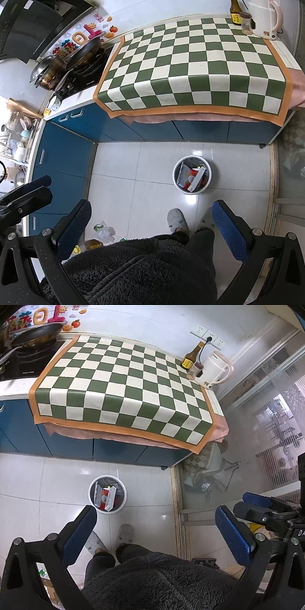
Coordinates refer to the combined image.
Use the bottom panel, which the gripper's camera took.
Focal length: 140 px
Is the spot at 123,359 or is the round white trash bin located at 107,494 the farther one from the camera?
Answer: The round white trash bin located at 107,494
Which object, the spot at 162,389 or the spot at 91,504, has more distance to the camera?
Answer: The spot at 91,504
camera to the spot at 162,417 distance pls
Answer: 24.2 inches
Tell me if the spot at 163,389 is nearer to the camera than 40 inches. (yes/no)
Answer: Yes
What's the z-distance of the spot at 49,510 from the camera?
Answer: 33.4 inches
